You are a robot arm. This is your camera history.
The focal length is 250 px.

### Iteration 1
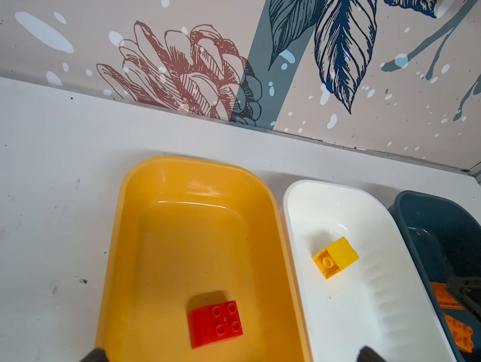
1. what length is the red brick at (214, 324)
About 4.9 cm.

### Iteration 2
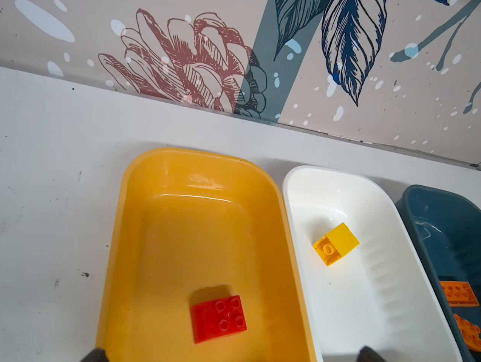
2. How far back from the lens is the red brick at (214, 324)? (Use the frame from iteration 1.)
About 24.2 cm.
